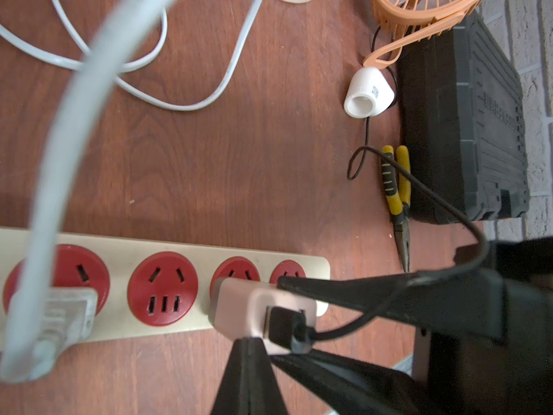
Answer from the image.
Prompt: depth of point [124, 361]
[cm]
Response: About 12.2 centimeters.

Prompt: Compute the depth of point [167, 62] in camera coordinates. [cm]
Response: About 14.5 centimeters.

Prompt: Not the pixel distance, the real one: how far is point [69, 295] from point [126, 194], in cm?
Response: About 6.1 centimeters.

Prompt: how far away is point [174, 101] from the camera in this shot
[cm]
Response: About 14.7 centimeters.

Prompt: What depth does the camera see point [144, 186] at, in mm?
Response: About 133 millimeters.

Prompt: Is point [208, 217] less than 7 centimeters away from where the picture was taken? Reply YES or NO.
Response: NO.

